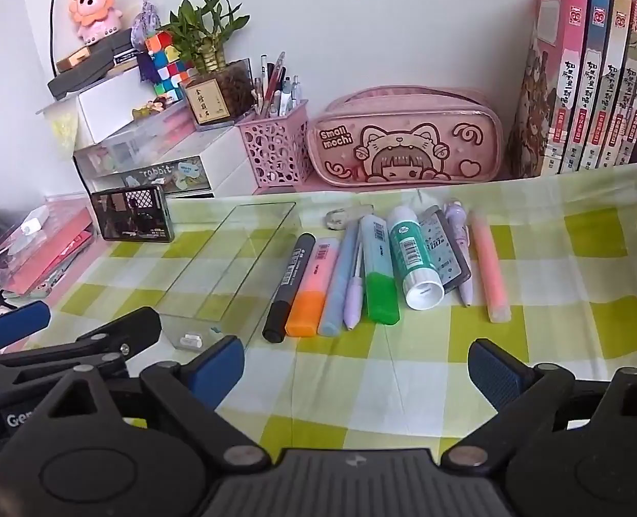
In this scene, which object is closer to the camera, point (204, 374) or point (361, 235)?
point (204, 374)

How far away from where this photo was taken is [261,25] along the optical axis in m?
0.446

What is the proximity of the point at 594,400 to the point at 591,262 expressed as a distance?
10.31 inches

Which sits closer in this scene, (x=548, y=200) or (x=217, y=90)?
(x=548, y=200)

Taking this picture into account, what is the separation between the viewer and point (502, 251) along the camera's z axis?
31.4cm

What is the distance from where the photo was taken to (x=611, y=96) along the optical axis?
22.5cm

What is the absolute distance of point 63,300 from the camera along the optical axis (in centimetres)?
42.5

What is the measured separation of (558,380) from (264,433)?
20.1cm

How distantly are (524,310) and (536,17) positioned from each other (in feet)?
1.085

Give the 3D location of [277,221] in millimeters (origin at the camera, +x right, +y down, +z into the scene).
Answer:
(-48, -42, 439)

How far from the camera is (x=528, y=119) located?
34.7cm

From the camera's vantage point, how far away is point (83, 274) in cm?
46.4

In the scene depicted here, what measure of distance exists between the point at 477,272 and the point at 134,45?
0.535m

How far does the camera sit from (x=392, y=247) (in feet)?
1.096

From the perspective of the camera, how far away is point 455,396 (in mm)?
219

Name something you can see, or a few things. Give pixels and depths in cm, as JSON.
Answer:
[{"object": "glue stick", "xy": [412, 257], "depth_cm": 29.6}, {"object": "orange highlighter", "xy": [312, 290], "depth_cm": 31.6}, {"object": "blue pen", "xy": [340, 277], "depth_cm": 32.1}, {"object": "purple pen", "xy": [462, 241], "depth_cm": 31.8}, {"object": "pink highlighter", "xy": [489, 267], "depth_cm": 28.4}, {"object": "green highlighter", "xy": [378, 272], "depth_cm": 30.4}]

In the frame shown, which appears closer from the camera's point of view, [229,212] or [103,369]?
[103,369]

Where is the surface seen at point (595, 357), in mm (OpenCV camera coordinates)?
(184, 69, 202)
